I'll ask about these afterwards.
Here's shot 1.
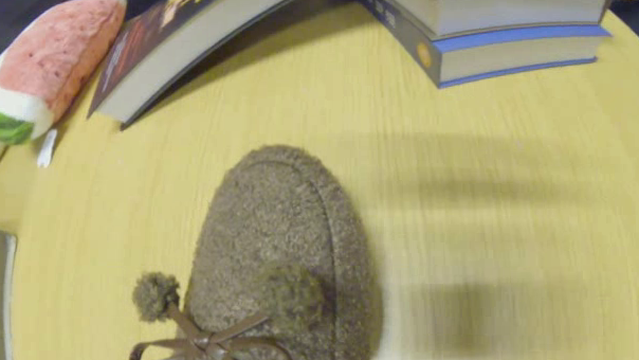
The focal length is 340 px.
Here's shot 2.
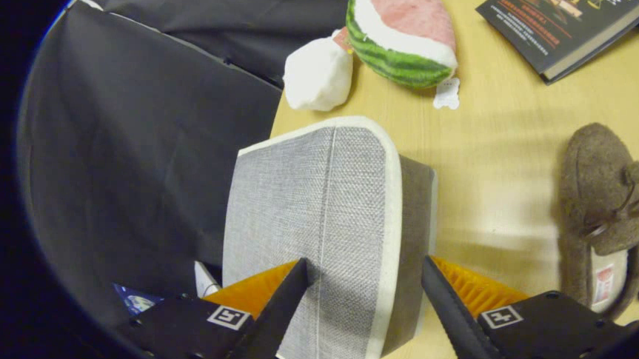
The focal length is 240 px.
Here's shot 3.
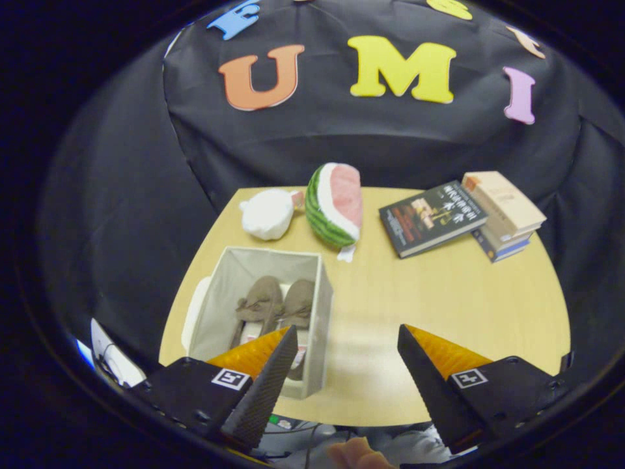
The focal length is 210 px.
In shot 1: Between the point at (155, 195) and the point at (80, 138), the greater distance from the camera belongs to the point at (80, 138).
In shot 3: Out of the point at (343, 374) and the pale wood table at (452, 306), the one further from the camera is the pale wood table at (452, 306).
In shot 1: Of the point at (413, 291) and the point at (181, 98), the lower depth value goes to the point at (413, 291).
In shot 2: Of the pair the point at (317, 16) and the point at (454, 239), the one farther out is the point at (317, 16).
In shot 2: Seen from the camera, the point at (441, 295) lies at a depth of 10 cm.
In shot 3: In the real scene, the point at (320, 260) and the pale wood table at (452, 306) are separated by 32 cm, point to point.
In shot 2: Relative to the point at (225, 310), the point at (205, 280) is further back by 83 cm.
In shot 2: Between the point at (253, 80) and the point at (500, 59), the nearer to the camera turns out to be the point at (500, 59).
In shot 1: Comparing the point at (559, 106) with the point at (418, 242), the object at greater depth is the point at (559, 106).
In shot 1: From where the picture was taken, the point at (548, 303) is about 14 cm away.
